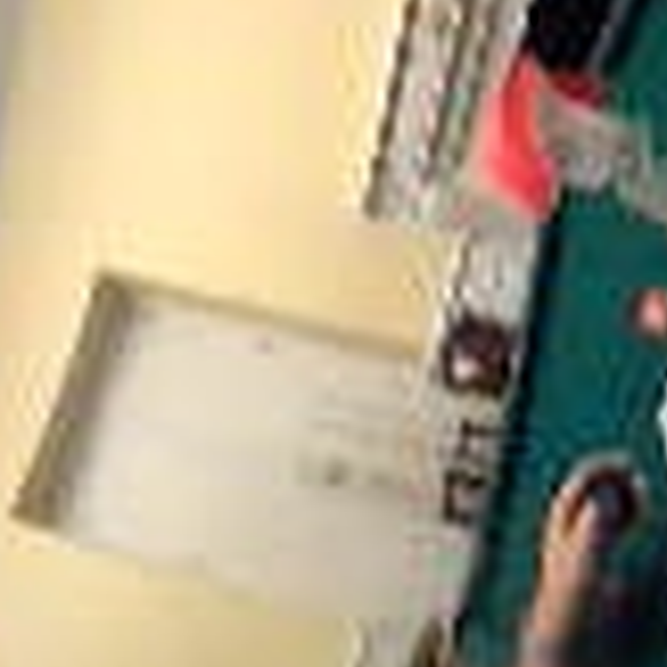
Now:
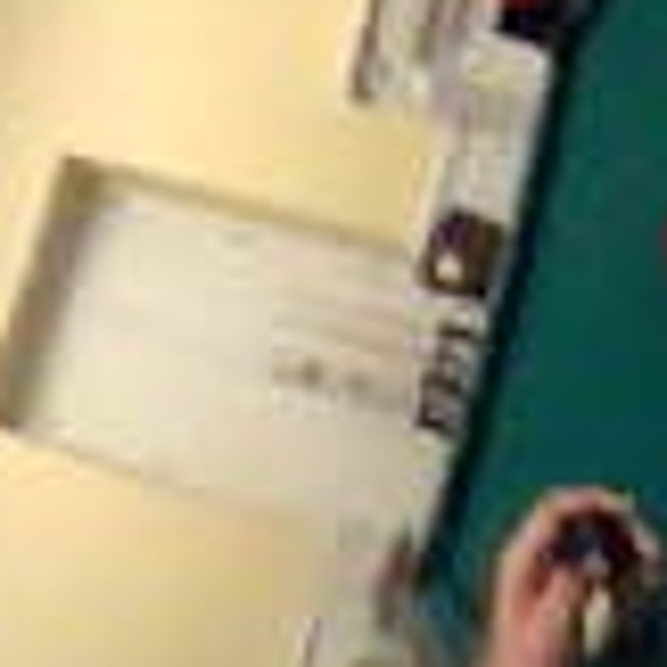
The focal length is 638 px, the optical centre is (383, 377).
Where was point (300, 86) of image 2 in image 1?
[320, 206]
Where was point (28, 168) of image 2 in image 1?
[67, 285]
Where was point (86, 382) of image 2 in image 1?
[123, 486]
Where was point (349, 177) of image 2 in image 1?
[368, 288]
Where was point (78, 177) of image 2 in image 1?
[113, 294]
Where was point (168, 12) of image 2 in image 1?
[199, 139]
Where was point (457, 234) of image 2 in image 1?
[469, 338]
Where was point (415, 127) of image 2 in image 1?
[428, 240]
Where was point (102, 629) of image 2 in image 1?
out of view
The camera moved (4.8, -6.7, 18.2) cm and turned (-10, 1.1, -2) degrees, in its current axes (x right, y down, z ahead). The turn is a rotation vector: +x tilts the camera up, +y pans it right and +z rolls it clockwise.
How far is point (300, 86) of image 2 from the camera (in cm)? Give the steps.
Same point in image 1: (320, 206)
Lens distortion: too large to triangulate
Depth by eye ~ 277.4 cm
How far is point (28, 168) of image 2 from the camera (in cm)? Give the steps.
Same point in image 1: (67, 285)
Lens distortion: too large to triangulate
Depth by eye ~ 296.8 cm
